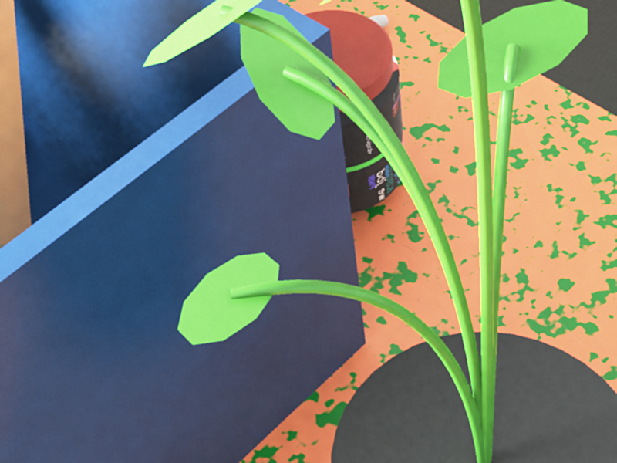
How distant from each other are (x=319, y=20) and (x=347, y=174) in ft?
0.29

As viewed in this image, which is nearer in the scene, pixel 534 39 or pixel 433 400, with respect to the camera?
pixel 534 39

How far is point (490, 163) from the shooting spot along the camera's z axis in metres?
0.32

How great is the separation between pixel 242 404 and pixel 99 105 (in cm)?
20.3

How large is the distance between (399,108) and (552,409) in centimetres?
23.9

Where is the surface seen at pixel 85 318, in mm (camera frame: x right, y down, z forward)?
(-84, 33, 439)

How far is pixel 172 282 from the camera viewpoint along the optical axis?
18.45 inches

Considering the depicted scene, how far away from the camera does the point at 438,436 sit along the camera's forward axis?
0.46 m

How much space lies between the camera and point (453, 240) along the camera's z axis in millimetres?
668

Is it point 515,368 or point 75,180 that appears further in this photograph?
point 75,180

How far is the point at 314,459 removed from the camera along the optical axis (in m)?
0.59

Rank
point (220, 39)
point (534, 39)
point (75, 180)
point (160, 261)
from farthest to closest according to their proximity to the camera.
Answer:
point (75, 180), point (220, 39), point (160, 261), point (534, 39)

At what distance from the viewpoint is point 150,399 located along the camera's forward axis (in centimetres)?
50.0

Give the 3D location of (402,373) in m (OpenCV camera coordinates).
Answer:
(0.039, 0.059, 0.484)

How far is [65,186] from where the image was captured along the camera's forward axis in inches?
28.45

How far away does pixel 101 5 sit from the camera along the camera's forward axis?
0.57 meters

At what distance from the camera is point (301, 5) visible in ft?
2.67

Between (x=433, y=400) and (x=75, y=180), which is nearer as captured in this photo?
(x=433, y=400)

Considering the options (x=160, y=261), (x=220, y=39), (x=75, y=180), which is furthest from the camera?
(x=75, y=180)

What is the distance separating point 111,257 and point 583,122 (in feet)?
1.25

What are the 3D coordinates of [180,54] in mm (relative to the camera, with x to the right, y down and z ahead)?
(-60, -83, 544)

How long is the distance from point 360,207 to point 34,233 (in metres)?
0.30

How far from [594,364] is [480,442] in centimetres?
18.6
